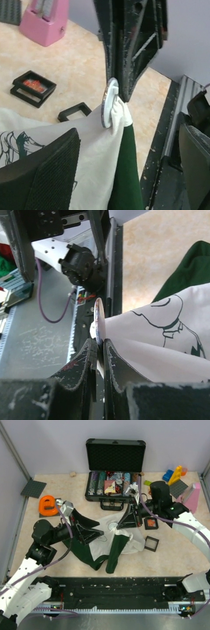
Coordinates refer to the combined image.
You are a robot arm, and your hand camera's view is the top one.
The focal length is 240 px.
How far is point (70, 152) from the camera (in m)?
0.121
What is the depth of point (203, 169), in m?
0.102
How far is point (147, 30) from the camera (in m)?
0.237
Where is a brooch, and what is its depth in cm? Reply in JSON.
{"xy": [108, 103], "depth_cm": 19.5}
